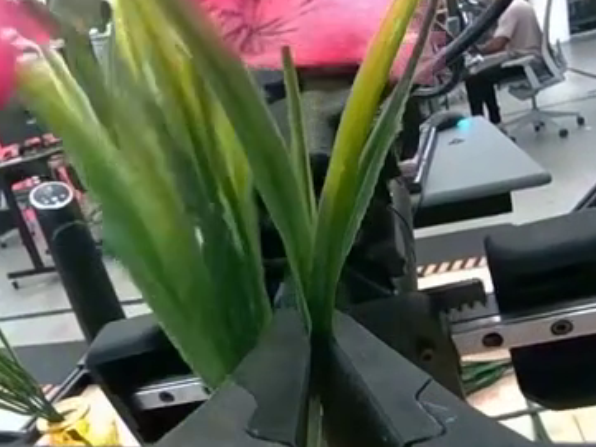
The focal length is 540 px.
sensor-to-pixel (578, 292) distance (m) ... 0.17
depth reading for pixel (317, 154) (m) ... 0.16
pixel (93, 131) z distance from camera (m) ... 0.11
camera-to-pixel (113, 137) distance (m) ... 0.11
